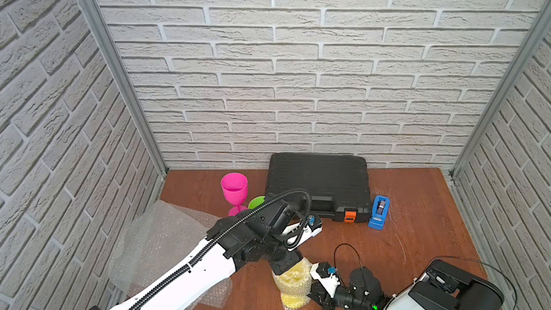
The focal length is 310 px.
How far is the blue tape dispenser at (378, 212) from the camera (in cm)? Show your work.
Edges: (375, 230), (382, 195)
Real size ≈ 12.4 cm
Size in pixels = sqrt((382 - 375)^2 + (230 - 195)^2) = 36 px
Distance from the camera = focal length * real size / size in pixels = 310 * 12.4 / 36 = 106.8 cm
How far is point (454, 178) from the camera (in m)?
1.258
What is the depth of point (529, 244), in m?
0.881
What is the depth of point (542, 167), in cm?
83.7
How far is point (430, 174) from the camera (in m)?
1.232
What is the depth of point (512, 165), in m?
0.948
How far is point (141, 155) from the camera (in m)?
1.112
